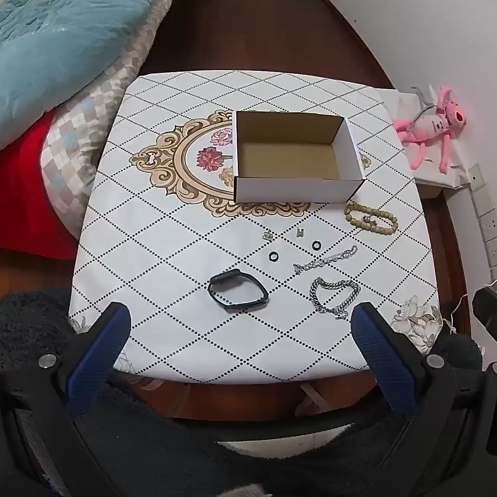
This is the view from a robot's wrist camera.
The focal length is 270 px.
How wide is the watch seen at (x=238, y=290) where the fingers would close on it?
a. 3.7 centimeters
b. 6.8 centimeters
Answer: b
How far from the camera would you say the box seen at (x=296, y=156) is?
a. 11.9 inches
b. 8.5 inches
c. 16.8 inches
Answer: c
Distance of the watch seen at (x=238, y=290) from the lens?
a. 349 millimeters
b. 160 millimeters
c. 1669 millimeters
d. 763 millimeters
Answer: a
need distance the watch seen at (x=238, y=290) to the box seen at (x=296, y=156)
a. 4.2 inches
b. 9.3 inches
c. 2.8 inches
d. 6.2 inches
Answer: b
